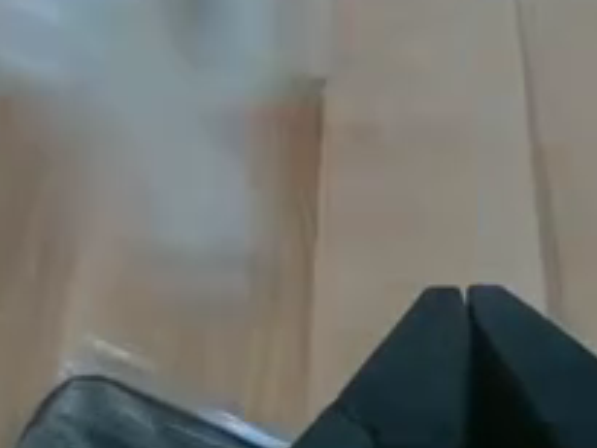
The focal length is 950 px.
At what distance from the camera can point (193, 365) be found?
0.566ft

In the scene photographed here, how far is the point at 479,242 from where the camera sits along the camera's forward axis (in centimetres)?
18.5

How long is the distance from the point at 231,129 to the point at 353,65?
3.2 cm

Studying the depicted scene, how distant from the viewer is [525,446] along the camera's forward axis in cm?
7.6

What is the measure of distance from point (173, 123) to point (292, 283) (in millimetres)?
45

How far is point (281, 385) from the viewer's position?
0.558ft

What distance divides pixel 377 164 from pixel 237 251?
1.36 inches

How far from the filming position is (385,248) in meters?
0.184

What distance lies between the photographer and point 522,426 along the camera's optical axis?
0.076 metres

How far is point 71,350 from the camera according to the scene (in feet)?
0.571

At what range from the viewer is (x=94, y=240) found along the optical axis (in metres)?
0.186

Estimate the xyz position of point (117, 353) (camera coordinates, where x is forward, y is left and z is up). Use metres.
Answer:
(0.174, 0.032, -0.023)

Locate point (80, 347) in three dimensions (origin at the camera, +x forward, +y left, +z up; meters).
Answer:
(0.174, 0.038, -0.022)

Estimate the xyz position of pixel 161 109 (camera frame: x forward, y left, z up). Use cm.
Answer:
(20.2, 2.8, 2.5)

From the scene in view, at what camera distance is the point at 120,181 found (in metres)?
0.193
